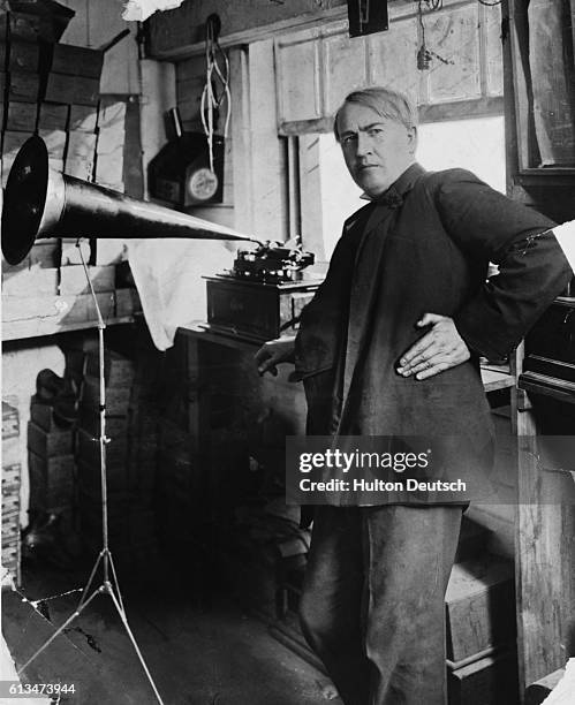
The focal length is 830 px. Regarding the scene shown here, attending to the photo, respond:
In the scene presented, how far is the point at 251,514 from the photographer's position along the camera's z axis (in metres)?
3.97

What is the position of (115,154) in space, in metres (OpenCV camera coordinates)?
(-0.96, -1.10, 4.64)

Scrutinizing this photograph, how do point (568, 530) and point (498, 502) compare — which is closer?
point (568, 530)

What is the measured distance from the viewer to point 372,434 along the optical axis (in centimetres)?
231

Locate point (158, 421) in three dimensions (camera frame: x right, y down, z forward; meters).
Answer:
(-0.75, 0.40, 4.83)

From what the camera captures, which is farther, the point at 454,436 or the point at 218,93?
the point at 218,93

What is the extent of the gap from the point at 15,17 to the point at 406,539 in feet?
10.7

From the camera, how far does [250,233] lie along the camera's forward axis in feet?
14.8

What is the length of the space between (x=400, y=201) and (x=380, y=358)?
0.44m

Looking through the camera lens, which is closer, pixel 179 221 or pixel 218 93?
pixel 179 221

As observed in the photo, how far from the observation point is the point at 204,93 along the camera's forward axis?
4434 millimetres

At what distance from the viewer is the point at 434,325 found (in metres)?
2.21

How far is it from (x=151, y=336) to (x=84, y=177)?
3.05 ft

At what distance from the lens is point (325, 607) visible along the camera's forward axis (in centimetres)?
266

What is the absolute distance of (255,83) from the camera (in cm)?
434

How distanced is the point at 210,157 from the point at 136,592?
2327 millimetres

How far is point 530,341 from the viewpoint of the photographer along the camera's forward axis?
2469 mm

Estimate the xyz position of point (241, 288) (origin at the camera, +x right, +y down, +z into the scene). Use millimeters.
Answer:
(-205, -284, 3705)

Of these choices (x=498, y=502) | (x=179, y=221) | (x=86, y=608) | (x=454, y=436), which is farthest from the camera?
(x=86, y=608)

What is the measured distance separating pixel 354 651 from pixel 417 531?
1.84ft

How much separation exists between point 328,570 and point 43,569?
2.44 m

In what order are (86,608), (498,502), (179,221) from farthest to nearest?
(86,608) > (498,502) > (179,221)

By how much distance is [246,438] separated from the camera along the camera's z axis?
183 inches
